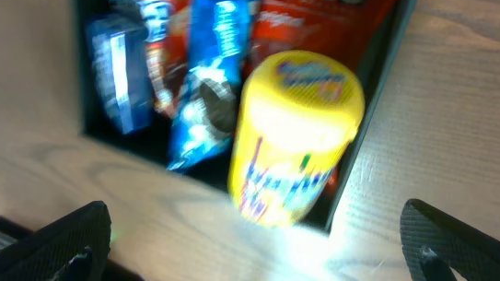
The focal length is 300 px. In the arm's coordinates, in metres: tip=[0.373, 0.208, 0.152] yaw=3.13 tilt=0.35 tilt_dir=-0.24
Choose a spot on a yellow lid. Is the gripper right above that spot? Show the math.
Yellow lid: pixel (302, 98)
Where the gripper would land: (285, 157)
Offset right in the image ≈ 0.006 m
Offset up in the image ≈ 0.028 m
Image right, in the arm's axes = (cos(yaw), sin(yaw)) = (cos(3.13), sin(3.13)) = (-1.000, 0.012)
Image up, in the arm's axes = (-sin(yaw), cos(yaw)) = (-0.012, -1.000)
Move = offset right × image right + offset up × image up = 0.006 × (-1.000, 0.012) + 0.028 × (-0.012, -1.000) = (-0.006, -0.028) m
Target = tip + move = (0.373, 0.208) + (-0.006, -0.028) = (0.367, 0.180) m
Distance to move = √((-0.006)² + (-0.028)²) = 0.029 m
Lined up (within 0.02 m)? 0.029 ≥ 0.02, so no
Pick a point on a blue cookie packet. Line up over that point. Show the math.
Blue cookie packet: pixel (116, 36)
Where the gripper would land: (285, 157)
Offset right in the image ≈ -0.116 m
Offset up in the image ≈ 0.047 m
Image right, in the arm's axes = (cos(yaw), sin(yaw)) = (cos(3.13), sin(3.13)) = (-1.000, 0.012)
Image up, in the arm's axes = (-sin(yaw), cos(yaw)) = (-0.012, -1.000)
Move = offset right × image right + offset up × image up = -0.116 × (-1.000, 0.012) + 0.047 × (-0.012, -1.000) = (0.115, -0.048) m
Target = tip + move = (0.373, 0.208) + (0.115, -0.048) = (0.488, 0.160) m
Distance to move = √(0.115² + (-0.048)²) = 0.125 m
Lined up already (within 0.02 m)? 0.125 ≥ 0.02, so no
